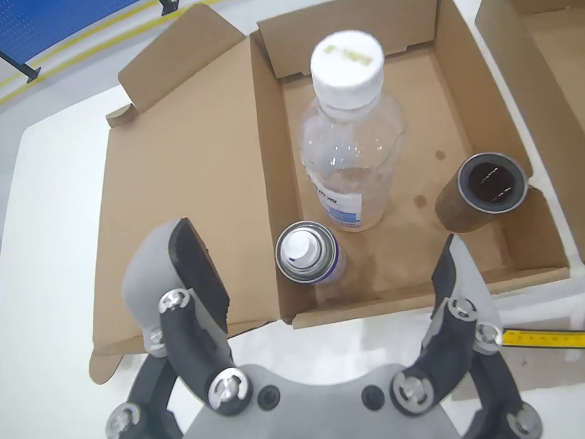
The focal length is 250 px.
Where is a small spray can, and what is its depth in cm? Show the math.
Location: (306, 255)
Edge pixels: (275, 261), (339, 245)
Size in the image = √((339 - 275)² + (261 - 245)²) = 66 px
True size ≈ 4.5 cm
Distance = focal length · true size / size in the image = 250 · 4.5 / 66 = 17.0 cm
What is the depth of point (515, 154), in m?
0.20
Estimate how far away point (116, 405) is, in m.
0.26
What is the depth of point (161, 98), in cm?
33.0
